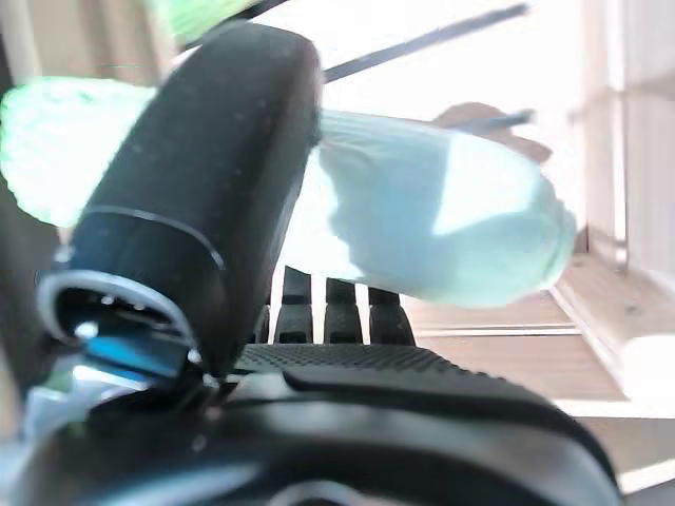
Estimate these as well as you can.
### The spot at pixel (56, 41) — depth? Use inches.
About 9.4 inches.

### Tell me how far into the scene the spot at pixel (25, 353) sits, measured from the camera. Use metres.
About 0.240 metres.

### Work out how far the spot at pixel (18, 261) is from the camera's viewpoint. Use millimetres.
About 241 millimetres.

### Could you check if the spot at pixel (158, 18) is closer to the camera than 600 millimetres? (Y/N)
Y.

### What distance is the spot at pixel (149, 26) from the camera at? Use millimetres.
About 298 millimetres.

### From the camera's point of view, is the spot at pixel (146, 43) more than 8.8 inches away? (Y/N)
Y.

